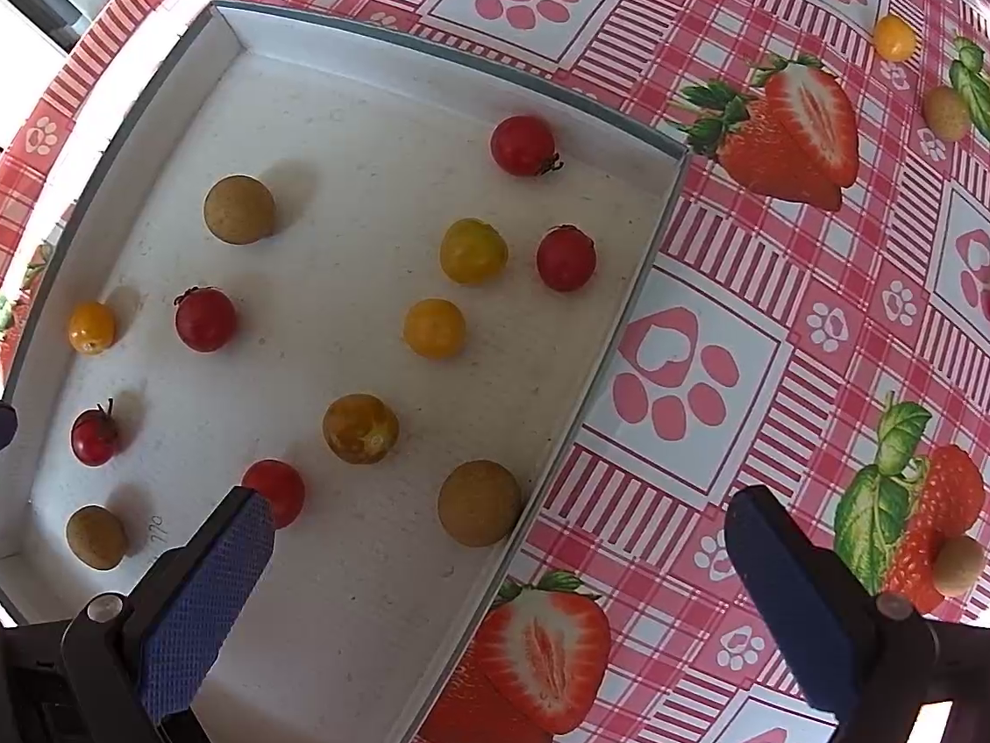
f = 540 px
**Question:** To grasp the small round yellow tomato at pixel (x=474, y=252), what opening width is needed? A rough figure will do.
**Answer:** 2 cm

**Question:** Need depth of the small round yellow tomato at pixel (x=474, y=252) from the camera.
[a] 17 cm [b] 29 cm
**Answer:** [a]

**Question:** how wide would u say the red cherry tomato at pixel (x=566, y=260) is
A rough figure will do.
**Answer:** 2 cm

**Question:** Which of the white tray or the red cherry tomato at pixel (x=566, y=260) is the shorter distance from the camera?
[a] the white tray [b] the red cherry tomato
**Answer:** [b]

